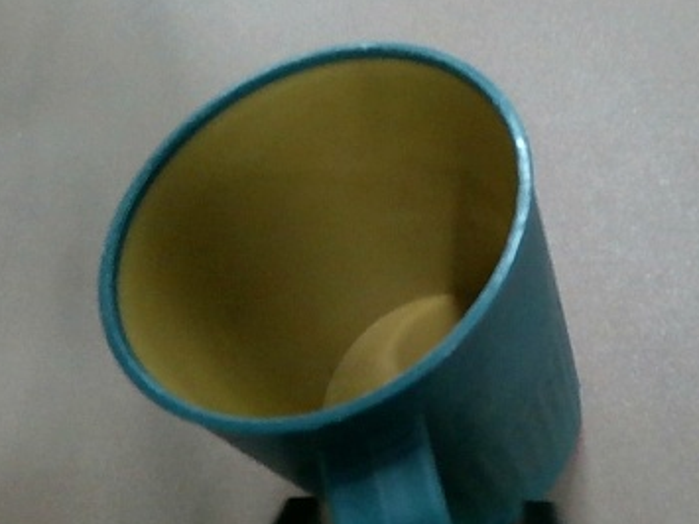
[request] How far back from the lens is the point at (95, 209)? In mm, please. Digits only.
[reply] 313
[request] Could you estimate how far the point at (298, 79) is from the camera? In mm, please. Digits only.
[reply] 163
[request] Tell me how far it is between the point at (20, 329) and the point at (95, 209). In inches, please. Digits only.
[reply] 2.1
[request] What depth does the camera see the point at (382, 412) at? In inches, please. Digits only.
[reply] 4.4
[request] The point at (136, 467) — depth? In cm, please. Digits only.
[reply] 24.0
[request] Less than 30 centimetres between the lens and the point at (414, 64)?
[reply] yes
